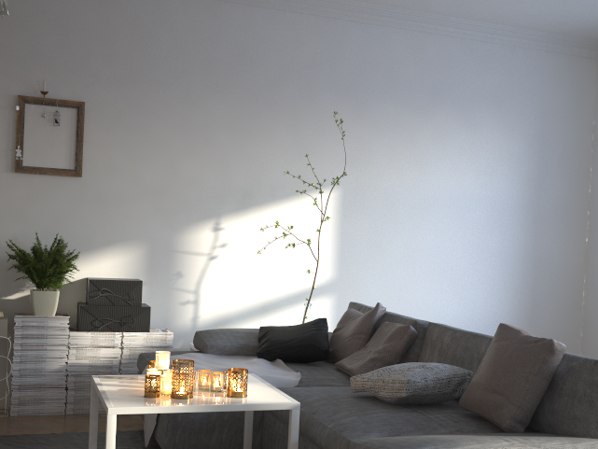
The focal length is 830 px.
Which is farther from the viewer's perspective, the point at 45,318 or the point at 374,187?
the point at 374,187

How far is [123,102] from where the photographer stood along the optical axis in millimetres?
5370

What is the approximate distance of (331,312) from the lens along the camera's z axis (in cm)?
582

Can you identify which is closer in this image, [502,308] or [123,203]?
[123,203]

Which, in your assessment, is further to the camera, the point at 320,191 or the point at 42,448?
the point at 320,191

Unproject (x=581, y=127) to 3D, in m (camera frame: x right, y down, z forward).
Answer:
(2.24, -0.77, 6.49)

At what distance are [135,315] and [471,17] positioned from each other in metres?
3.17

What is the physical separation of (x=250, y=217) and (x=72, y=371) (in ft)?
5.00

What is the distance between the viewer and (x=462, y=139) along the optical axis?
6.15 m

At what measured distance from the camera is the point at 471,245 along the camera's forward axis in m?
6.17

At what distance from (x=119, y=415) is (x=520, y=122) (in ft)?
11.9

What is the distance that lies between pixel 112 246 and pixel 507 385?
3.03 m

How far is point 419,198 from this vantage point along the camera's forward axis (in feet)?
19.8

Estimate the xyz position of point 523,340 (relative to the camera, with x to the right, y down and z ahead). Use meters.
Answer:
(0.88, 0.45, 3.19)

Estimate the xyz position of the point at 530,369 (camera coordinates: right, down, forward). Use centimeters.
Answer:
(87, 55, 307)

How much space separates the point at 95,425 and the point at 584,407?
2003mm

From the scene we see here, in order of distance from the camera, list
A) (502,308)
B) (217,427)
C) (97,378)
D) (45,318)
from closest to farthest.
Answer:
1. (97,378)
2. (217,427)
3. (45,318)
4. (502,308)

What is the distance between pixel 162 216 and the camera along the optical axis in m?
5.45

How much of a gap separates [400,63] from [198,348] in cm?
258

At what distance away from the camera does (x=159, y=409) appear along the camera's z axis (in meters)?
2.98

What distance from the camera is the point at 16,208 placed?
17.0 feet

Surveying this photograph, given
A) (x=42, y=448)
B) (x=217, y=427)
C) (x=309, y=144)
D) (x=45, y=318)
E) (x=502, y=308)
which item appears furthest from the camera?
(x=502, y=308)

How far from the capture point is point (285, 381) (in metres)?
4.04
